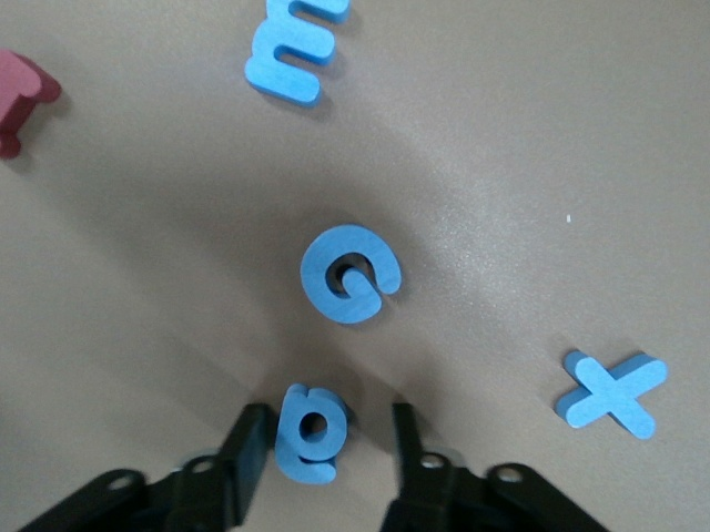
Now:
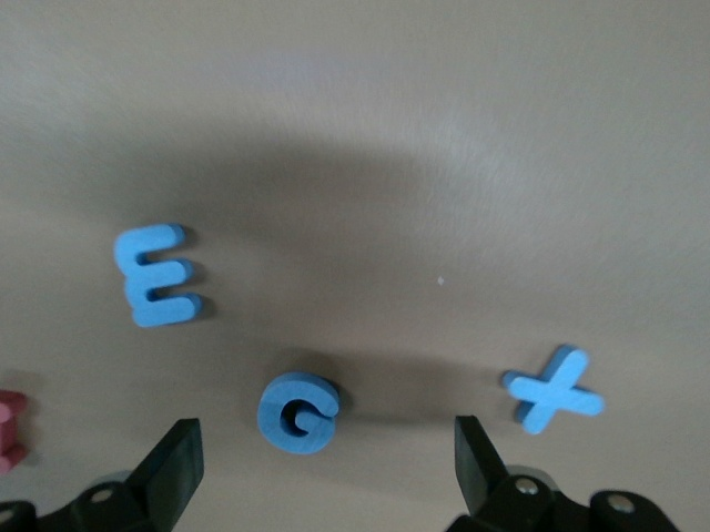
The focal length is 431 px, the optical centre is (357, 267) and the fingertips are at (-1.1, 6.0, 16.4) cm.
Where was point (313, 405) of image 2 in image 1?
[372, 270]
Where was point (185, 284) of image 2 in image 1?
[320, 62]
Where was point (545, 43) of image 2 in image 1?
out of view
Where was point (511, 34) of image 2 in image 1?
out of view
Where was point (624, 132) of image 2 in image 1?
out of view
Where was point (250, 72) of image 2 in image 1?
out of view
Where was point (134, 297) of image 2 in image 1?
[261, 44]
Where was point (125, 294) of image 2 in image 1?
[255, 34]
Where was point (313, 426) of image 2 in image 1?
[360, 293]
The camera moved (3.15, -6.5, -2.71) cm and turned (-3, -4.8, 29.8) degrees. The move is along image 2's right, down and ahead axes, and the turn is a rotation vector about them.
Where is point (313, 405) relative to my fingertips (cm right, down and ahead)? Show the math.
Match in image 1: (372, 270)
Lens distortion: small
With the camera's turn undone = (372, 270) rotated by (3, 4.8, -29.8) degrees = (401, 231)
Shift in y = 231 - 405 = -174 px
Pixels from centre = 231 - 267 = -36 px
Depth = (focal length * move down - pixels from centre * move ahead) / shift = (431 * (-6.5) - (-36) * (-2.71)) / (-174) = (-2801.5 - 97.56) / (-174) = -2899.06 / (-174) = 16.7 cm
Right of the camera = (x - centre x) * depth / focal length = (313 - 357) * 16.7 / 431 = -1.7 cm
Down from the camera = (y - centre y) * depth / focal length = (405 - 267) * 16.7 / 431 = 5.3 cm
From the fingertips = (right, down, depth) - fingertips = (-1.7, 5.3, 16.7) - (-1.1, 6.0, 16.4) = (-0.6, -0.7, 0.3) cm
Between the fingers? yes
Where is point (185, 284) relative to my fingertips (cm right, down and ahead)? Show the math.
Match in image 1: (320, 62)
Lens distortion: small
With the camera's turn undone = (320, 62) rotated by (3, 4.8, -29.8) degrees = (250, 75)
Shift in y = 75 - 284 = -209 px
Pixels from centre = 75 - 267 = -192 px
Depth = (focal length * move down - pixels from centre * move ahead) / shift = (431 * (-6.5) - (-192) * (-2.71)) / (-209) = (-2801.5 - 520.32) / (-209) = -3321.82 / (-209) = 15.9 cm
Right of the camera = (x - centre x) * depth / focal length = (185 - 357) * 15.9 / 431 = -6.3 cm
Down from the camera = (y - centre y) * depth / focal length = (284 - 267) * 15.9 / 431 = 0.6 cm
From the fingertips = (right, down, depth) - fingertips = (-6.3, 0.6, 15.9) - (-1.1, 6.0, 16.4) = (-5.2, -5.4, -0.5) cm
Between the fingers? no
